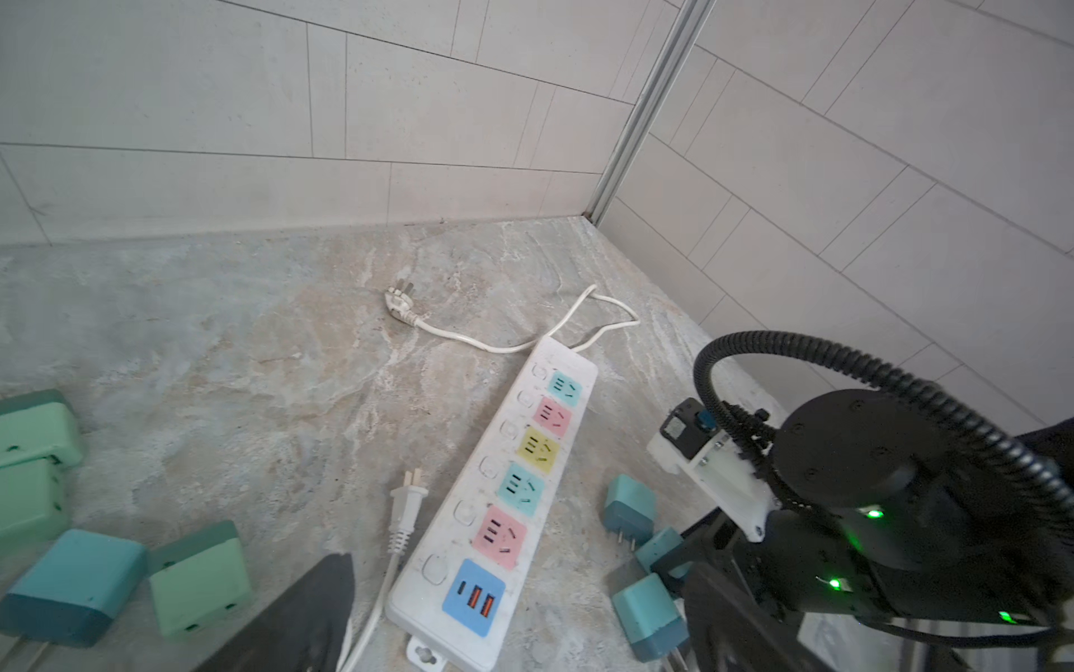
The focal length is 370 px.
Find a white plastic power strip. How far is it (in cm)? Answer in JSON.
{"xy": [453, 600], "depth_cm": 24.2}
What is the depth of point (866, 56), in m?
0.481
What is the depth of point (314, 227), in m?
0.464
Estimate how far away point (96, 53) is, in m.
0.301
